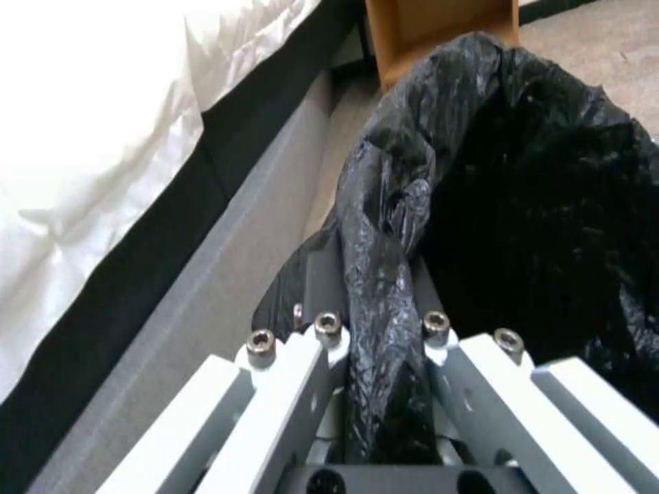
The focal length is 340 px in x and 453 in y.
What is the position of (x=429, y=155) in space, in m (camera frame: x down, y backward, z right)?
(-0.027, -0.134, 0.040)

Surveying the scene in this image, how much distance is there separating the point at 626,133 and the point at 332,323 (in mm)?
177

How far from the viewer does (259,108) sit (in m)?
0.643

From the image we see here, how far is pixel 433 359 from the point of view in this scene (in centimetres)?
9.2

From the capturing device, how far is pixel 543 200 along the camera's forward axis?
18.7 centimetres

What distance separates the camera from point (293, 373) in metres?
0.080

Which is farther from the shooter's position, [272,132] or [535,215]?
[272,132]

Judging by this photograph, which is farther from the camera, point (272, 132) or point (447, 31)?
point (447, 31)

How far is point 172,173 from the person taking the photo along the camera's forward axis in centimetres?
41.7

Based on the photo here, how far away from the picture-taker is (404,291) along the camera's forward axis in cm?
10.2

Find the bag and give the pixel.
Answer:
(550, 206)

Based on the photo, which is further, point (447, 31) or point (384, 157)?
point (447, 31)

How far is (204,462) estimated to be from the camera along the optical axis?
0.071 metres

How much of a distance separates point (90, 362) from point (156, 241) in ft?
0.421

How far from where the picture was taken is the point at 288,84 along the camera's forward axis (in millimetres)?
741

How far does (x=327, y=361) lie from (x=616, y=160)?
0.597 ft

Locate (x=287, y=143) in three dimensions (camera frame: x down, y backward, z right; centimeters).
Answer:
(-16.4, -71.6, -9.2)

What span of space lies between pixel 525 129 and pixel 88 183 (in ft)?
1.241
